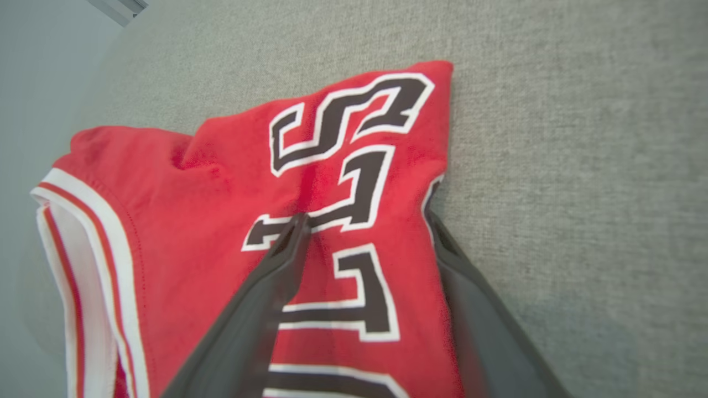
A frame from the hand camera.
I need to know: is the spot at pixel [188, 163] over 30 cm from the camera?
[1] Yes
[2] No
2
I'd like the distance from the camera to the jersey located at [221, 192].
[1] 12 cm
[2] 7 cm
1
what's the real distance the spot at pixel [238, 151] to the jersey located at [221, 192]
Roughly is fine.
2 cm.
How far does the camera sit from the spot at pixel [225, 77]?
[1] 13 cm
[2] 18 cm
2
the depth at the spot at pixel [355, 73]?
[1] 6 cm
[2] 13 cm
2
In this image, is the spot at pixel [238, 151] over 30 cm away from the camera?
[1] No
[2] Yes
1
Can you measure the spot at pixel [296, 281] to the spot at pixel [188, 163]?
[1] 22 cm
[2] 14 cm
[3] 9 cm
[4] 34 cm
3
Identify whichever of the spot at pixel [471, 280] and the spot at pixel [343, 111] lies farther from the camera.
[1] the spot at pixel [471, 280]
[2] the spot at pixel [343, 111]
2
